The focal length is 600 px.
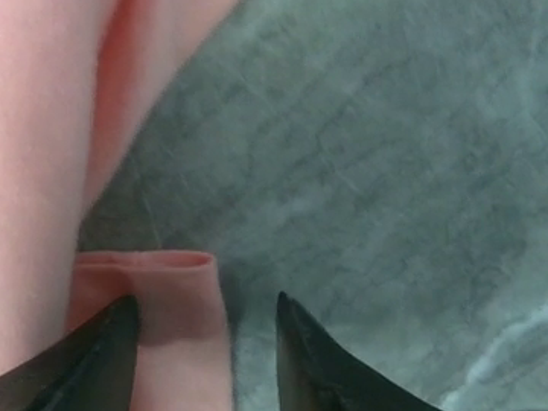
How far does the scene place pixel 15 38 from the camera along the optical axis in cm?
10.7

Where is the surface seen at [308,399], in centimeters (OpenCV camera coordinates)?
(0.5, 2.9, 8.8)

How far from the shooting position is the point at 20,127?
11.2cm

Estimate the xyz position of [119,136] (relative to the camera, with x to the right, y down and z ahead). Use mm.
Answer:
(-34, -15, 131)

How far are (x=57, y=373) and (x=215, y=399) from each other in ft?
0.234

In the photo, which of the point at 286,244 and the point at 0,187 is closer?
the point at 0,187

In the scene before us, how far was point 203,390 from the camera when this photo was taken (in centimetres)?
15.4

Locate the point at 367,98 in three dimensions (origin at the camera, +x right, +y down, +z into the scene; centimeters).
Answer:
(2.0, -2.3, 13.5)

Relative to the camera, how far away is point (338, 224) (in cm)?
14.4

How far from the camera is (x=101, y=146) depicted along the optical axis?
0.131 metres

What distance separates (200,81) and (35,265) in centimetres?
5.3

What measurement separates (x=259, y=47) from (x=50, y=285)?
2.70 inches

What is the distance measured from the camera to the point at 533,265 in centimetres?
14.8

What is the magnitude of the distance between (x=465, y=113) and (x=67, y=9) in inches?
3.39

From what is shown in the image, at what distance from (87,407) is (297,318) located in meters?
0.047

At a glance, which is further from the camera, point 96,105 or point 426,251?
point 426,251

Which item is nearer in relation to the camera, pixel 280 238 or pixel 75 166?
pixel 75 166

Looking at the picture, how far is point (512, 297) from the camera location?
0.151 meters

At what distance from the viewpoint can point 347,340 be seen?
0.154 meters

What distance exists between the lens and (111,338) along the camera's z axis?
4.52 inches

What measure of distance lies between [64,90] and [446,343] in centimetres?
11.0
